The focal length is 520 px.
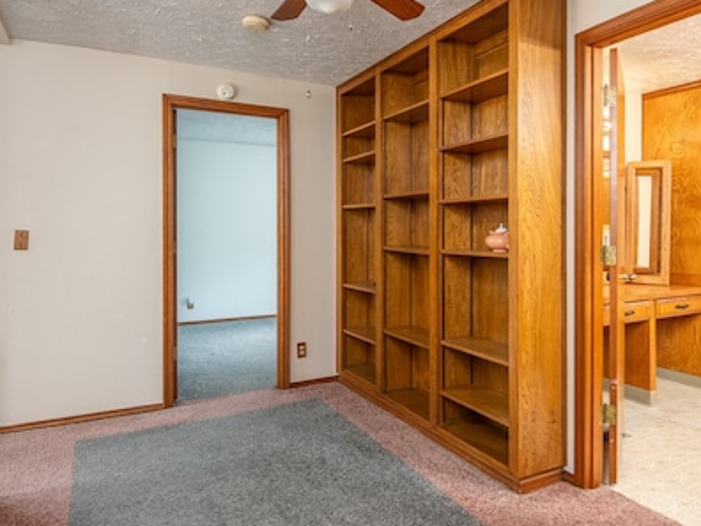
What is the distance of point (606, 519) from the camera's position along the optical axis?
216cm

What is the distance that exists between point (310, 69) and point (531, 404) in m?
2.57

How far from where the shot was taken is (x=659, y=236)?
159 inches

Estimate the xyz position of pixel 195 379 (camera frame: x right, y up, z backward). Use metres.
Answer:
(-1.19, -0.89, -4.25)

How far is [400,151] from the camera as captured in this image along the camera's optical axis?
11.6 ft

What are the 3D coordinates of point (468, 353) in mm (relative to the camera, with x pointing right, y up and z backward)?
(641, -477, -2825)

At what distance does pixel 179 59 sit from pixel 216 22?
784 mm

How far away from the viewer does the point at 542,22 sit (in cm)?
228

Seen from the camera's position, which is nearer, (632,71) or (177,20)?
(177,20)

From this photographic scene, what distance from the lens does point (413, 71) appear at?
11.2 ft

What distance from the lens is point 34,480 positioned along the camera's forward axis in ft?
8.72

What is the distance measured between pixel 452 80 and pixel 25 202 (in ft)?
8.57

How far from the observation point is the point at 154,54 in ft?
11.0

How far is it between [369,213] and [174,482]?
91.1 inches

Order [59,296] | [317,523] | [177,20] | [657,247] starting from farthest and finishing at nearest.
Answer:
[657,247], [59,296], [177,20], [317,523]

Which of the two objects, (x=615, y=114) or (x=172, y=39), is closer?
(x=615, y=114)

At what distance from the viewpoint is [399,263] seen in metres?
3.58

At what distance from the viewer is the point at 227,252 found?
671cm

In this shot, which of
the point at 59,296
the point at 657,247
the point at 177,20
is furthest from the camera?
the point at 657,247

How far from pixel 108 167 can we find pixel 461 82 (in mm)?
2258

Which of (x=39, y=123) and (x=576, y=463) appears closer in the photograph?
(x=576, y=463)

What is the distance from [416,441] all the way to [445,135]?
1725 millimetres

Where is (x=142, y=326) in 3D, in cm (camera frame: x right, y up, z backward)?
(-134, -40, -355)
